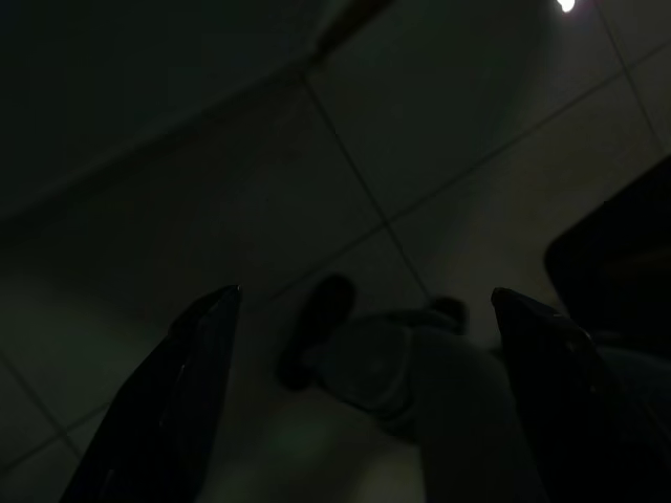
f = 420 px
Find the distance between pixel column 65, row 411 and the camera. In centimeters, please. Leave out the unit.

57.3

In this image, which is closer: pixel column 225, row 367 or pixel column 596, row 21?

pixel column 225, row 367

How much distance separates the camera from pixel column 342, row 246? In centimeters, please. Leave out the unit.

65.2

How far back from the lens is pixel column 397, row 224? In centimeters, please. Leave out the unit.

66.6

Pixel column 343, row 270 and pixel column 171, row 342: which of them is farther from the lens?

pixel column 343, row 270

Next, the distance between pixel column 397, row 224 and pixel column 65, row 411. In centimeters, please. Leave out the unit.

54.6

